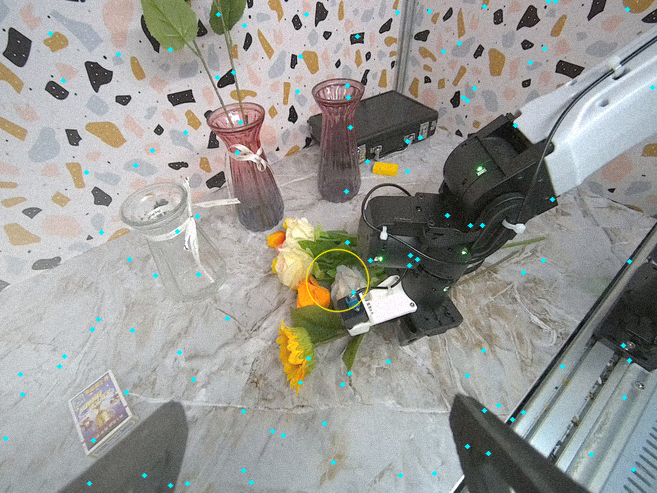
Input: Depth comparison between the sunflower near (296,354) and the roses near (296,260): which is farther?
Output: the roses
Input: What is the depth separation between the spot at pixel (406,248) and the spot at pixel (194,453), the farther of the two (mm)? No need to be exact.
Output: 64 mm
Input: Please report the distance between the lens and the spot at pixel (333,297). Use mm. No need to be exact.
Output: 422 mm
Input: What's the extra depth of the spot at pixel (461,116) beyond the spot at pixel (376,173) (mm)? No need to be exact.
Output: 158 mm
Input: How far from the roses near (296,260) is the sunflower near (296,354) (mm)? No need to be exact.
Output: 140 mm
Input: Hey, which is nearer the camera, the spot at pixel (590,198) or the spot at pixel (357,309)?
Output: the spot at pixel (357,309)
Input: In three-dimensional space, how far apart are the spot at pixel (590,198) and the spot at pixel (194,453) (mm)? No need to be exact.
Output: 863 mm
